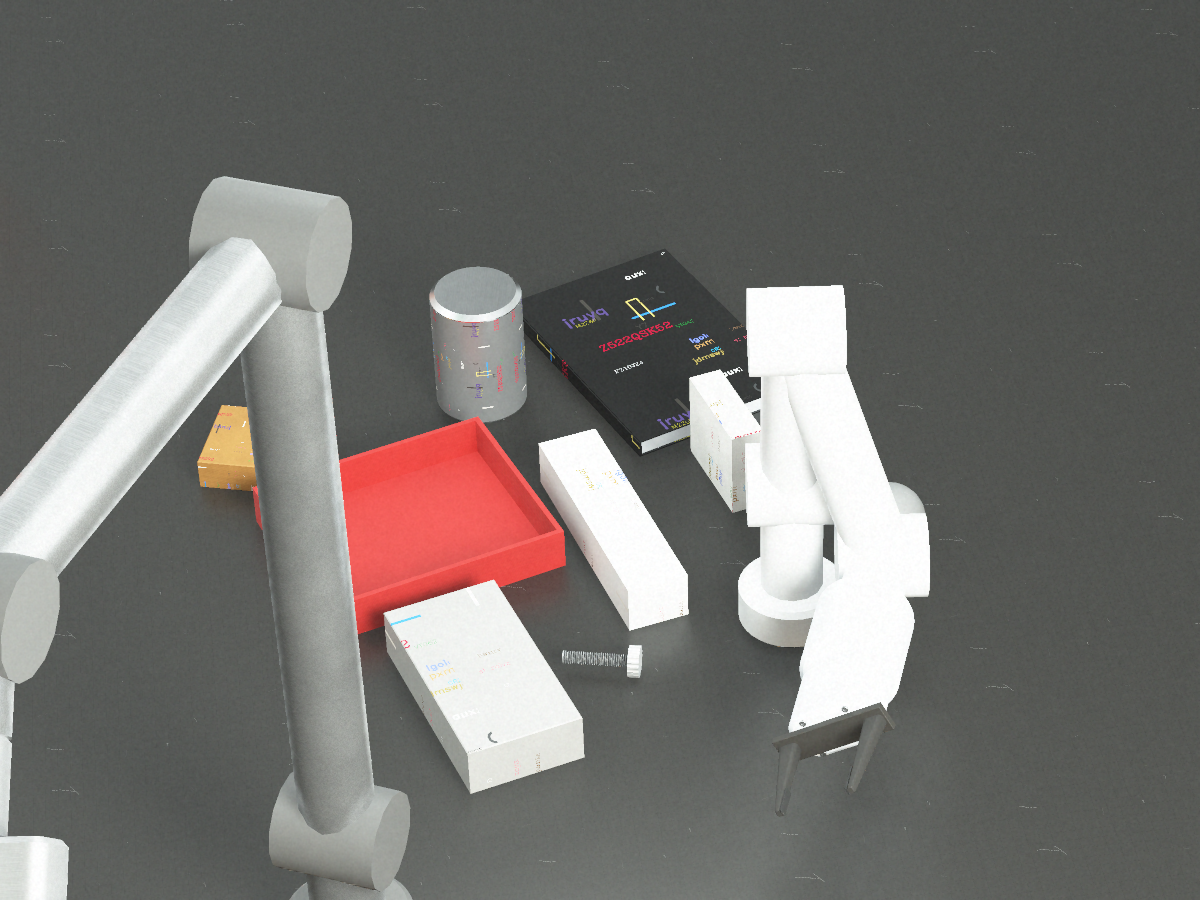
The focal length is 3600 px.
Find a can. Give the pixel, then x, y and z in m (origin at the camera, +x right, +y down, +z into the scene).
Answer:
[478,344], at (-0.097, -0.084, 2.872)

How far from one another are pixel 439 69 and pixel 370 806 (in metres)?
1.14

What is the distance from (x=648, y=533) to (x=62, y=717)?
1.516ft

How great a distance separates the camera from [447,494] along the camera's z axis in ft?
9.36

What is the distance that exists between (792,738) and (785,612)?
20.1 cm

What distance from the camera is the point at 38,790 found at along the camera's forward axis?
260.6 centimetres

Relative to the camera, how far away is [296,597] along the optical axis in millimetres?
2241

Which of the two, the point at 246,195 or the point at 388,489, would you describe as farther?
the point at 388,489

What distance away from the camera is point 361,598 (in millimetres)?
2710

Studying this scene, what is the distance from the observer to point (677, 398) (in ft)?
9.58

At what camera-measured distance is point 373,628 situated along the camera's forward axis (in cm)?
273.3

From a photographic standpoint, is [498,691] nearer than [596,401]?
Yes

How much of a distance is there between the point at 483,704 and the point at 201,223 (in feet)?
2.07

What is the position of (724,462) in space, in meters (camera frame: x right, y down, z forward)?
(0.097, 0.010, 2.813)

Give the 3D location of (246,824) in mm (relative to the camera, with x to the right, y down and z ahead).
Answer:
(-252, 267, 2572)

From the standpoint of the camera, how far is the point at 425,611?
2686mm

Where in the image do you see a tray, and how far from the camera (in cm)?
(439, 520), 282.7 cm

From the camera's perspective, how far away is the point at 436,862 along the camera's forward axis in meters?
2.54

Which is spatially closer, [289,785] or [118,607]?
[289,785]
